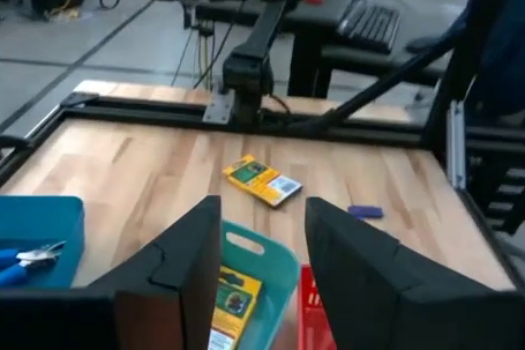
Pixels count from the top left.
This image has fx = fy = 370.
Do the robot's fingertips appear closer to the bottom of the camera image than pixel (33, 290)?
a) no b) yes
a
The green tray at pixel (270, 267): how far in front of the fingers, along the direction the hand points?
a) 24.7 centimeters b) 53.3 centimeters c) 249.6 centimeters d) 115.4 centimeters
a
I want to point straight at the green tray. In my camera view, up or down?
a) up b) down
b
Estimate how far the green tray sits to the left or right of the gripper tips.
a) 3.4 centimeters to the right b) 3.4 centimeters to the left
a
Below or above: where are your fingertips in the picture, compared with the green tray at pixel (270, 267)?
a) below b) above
b
